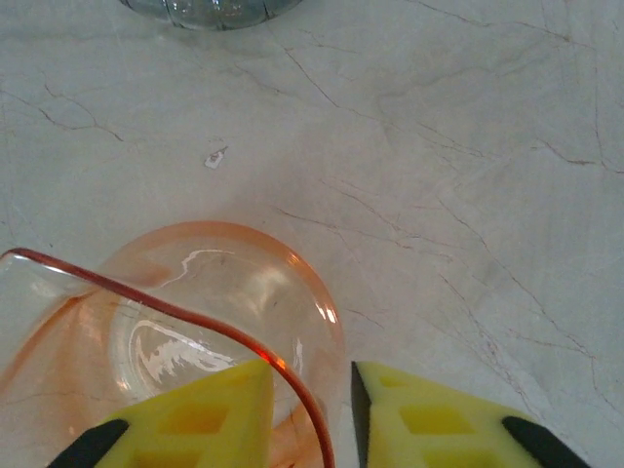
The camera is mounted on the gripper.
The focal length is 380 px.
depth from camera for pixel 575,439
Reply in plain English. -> Pixel 575,439 sits 177 millimeters from the camera.
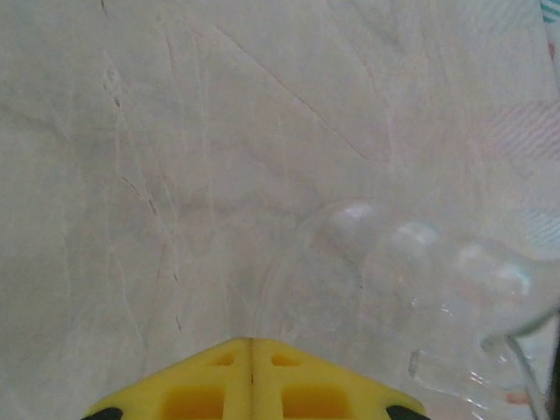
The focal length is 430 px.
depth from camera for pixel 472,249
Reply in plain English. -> Pixel 472,249 sits 308 millimeters from the camera.
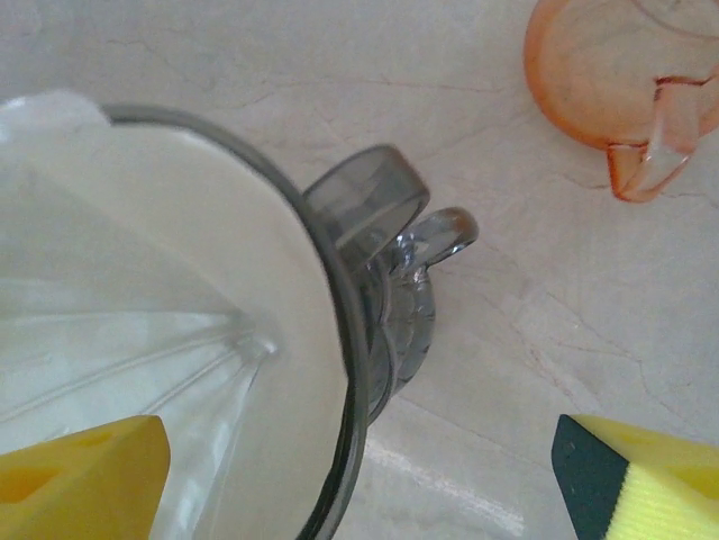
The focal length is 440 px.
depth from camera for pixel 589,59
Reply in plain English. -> Pixel 589,59 sits 224 millimeters from the camera.
